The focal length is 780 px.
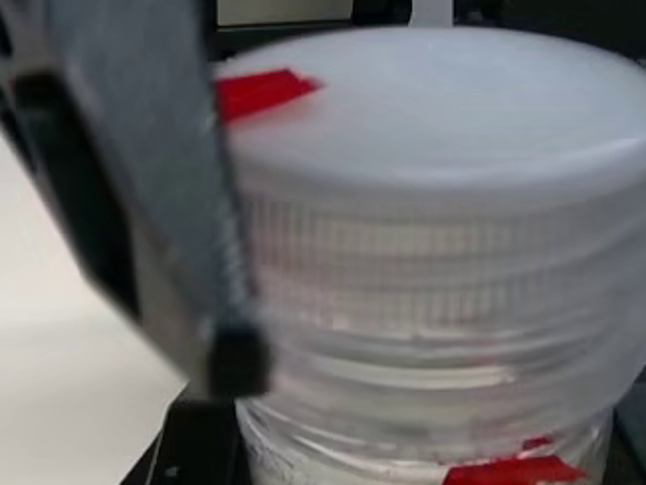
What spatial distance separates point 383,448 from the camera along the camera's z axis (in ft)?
0.18

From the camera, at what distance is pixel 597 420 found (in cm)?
6.0

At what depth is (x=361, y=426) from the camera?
0.05 m

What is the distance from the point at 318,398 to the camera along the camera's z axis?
0.05 m

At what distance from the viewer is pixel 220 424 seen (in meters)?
0.07

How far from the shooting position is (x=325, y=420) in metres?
0.05
